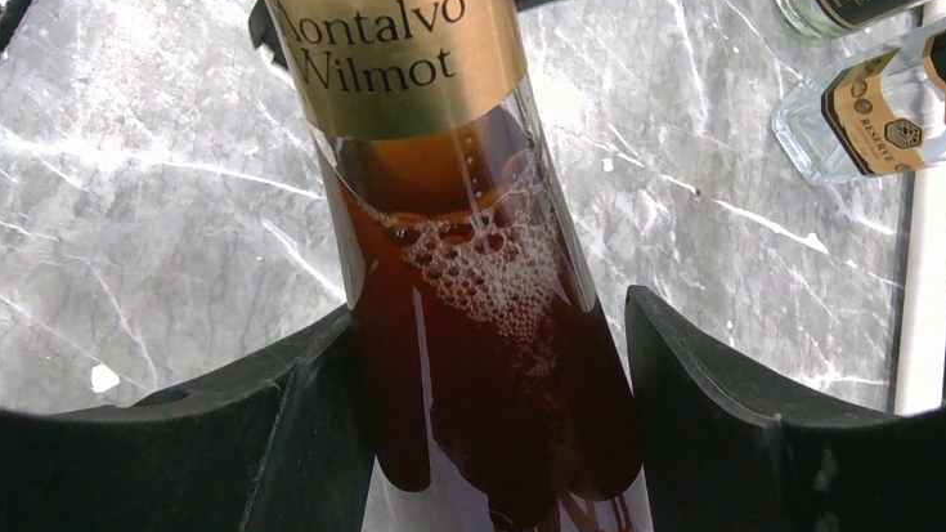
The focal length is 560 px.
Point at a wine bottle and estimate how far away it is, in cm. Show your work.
Location: (505, 416)
Endpoints: (342, 256), (562, 200)
Apparent size = √((562 - 342)² + (256 - 200)²) = 227 px
True size ≈ 4.1 cm
Depth = focal length × true size / apparent size = 560 × 4.1 / 227 = 10.1 cm
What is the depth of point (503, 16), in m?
0.087
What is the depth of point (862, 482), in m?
0.047
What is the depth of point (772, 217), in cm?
35.6
